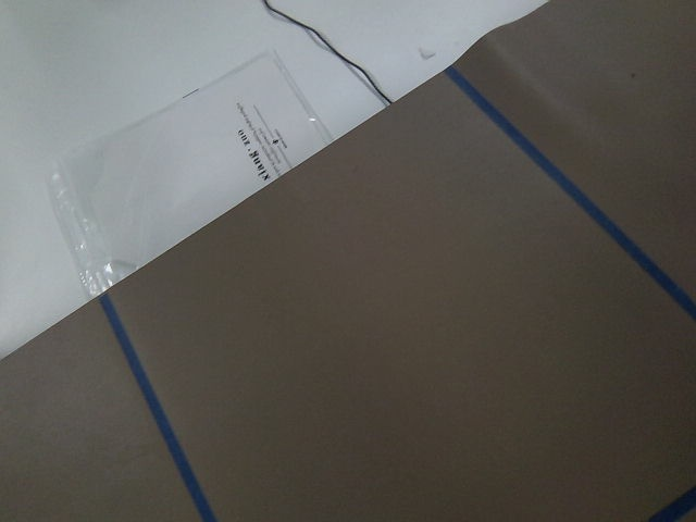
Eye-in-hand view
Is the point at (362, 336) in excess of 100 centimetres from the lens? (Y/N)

N

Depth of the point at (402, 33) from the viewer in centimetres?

64.7 centimetres

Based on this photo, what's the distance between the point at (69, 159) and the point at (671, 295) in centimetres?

70.4 centimetres

